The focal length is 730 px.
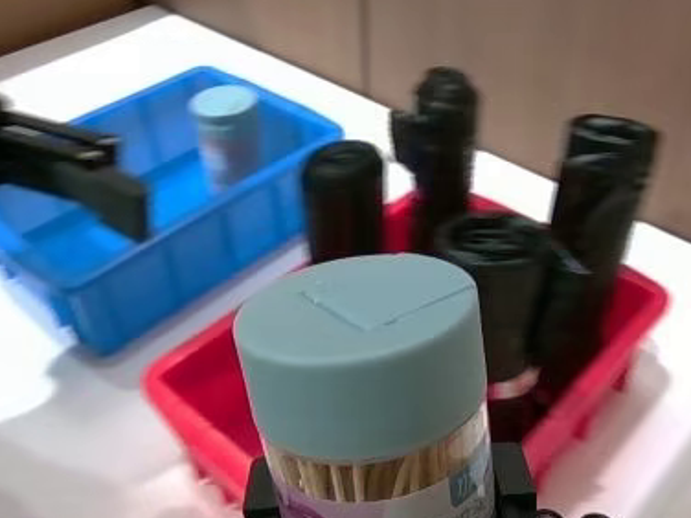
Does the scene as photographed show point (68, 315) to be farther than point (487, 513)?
Yes

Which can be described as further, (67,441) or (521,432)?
(67,441)

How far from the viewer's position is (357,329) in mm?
127

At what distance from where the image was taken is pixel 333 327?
0.13m

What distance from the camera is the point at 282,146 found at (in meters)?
0.59

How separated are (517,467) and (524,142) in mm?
495

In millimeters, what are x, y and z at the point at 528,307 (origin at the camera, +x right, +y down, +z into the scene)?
(75, 20, 295)

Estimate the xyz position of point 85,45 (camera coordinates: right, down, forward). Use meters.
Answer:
(-0.299, -0.247, 0.838)

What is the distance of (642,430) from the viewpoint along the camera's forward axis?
0.41 metres

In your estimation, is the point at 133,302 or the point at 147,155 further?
the point at 147,155

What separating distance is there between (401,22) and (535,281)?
41.5 cm

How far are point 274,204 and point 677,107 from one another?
292 mm

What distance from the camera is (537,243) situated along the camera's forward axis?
29.1cm

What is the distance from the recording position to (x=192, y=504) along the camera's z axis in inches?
15.46

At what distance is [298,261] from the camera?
53.9 cm

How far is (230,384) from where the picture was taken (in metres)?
0.41

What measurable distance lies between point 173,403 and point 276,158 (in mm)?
296

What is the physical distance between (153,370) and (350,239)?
120 millimetres

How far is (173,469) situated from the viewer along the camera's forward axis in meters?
0.41

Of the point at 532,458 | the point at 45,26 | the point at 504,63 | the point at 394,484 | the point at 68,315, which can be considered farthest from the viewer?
the point at 45,26

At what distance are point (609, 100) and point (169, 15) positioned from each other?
0.57 metres

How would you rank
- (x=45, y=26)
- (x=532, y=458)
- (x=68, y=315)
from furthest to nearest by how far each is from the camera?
1. (x=45, y=26)
2. (x=68, y=315)
3. (x=532, y=458)

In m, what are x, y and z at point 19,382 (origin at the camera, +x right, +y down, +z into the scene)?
(-0.204, 0.078, 0.460)
